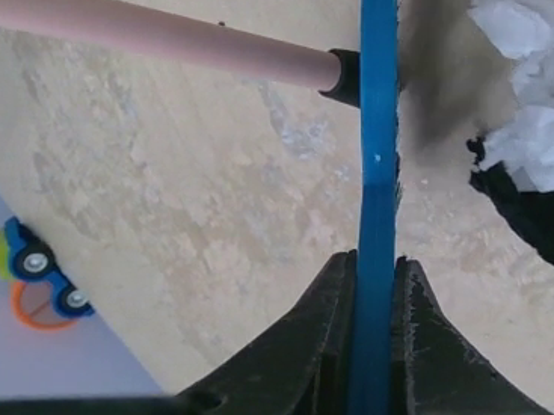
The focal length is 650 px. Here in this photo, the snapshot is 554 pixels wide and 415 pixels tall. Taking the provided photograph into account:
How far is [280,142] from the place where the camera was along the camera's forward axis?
297 mm

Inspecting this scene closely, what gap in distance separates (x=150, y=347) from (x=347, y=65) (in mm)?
380

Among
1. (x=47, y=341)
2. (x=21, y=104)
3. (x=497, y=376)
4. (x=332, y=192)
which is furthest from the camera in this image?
(x=47, y=341)

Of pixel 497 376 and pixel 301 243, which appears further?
pixel 301 243

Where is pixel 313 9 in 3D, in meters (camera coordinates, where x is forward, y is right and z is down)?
(0.242, 0.014, -0.074)

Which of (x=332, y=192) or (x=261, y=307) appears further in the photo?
(x=261, y=307)

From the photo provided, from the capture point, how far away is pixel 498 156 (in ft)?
0.67

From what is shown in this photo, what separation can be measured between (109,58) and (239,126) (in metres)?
0.09

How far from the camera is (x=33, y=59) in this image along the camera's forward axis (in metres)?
0.41

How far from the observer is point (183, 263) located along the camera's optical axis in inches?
16.74

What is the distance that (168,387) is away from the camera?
564 millimetres

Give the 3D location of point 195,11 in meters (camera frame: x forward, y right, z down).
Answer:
(0.290, -0.034, -0.086)

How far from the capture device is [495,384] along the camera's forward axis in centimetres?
7.6

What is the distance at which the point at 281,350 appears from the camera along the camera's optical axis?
9.2 cm

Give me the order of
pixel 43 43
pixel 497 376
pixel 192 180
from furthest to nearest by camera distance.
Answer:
pixel 43 43
pixel 192 180
pixel 497 376

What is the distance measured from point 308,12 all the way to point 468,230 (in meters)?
0.10

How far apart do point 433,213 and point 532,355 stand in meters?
0.07

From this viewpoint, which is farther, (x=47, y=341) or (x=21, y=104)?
(x=47, y=341)

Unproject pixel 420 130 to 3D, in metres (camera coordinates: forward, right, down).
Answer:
(0.236, 0.053, -0.029)

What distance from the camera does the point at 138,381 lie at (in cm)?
62.2

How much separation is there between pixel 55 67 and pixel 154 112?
84 mm

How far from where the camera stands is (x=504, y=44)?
17.8 centimetres

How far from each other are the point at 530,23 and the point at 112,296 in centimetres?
42.8
